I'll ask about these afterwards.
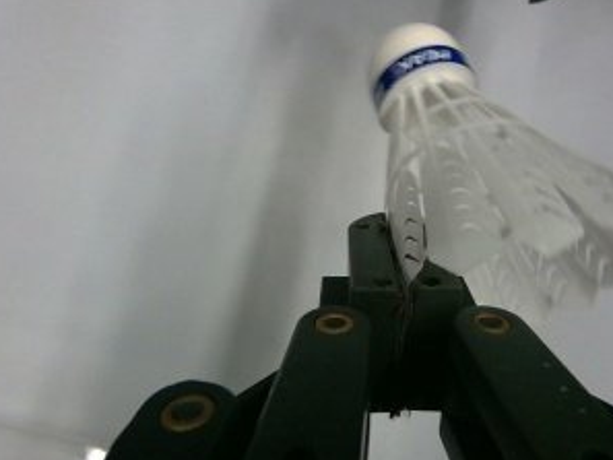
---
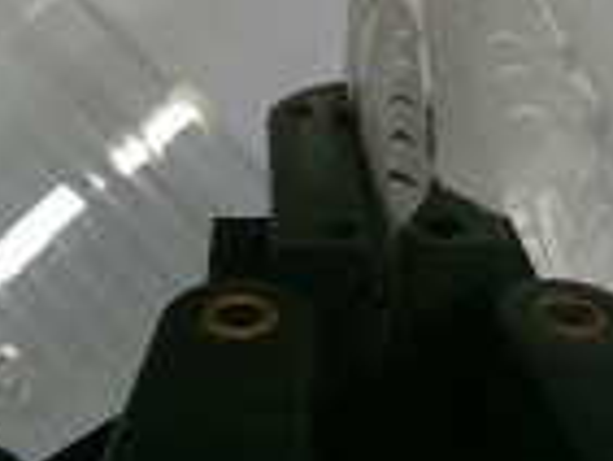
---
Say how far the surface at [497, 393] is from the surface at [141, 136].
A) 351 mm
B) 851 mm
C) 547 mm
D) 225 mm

D

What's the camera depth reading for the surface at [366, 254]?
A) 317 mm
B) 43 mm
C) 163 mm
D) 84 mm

D

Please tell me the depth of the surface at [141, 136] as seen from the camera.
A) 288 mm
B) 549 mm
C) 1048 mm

A

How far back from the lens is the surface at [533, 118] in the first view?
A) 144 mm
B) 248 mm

B

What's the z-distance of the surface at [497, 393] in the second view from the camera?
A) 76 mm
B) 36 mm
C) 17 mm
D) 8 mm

A

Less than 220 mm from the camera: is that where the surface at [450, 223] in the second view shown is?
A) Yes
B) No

A

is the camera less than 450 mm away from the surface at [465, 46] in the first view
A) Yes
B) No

A

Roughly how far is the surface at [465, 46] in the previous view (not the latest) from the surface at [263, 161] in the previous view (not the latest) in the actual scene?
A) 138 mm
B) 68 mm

A

